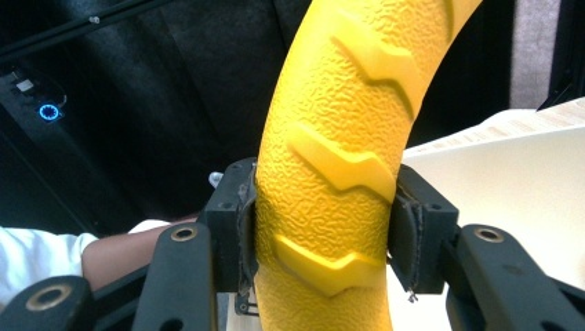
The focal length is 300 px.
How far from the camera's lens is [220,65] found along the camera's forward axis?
1.064m

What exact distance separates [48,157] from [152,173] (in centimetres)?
39.8

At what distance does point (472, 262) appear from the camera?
6.3cm

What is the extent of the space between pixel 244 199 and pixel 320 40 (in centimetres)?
4.4

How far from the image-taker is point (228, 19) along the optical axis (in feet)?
3.304

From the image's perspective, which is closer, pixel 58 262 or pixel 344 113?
pixel 344 113

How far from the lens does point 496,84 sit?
127.2 cm

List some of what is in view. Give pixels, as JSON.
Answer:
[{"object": "ring", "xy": [334, 131]}]

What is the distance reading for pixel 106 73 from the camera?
3.412ft

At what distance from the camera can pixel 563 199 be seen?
8.08 inches

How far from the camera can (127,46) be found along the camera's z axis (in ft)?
3.260

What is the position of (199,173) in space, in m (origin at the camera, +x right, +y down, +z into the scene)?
(-0.390, 0.033, 1.263)

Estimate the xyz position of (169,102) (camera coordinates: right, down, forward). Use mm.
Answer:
(-454, -231, 1105)

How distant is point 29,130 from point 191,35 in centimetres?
72.8

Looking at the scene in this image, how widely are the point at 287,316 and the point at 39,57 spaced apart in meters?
1.320

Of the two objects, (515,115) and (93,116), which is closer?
(93,116)

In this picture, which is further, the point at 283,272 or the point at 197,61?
the point at 197,61

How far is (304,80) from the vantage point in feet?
0.239
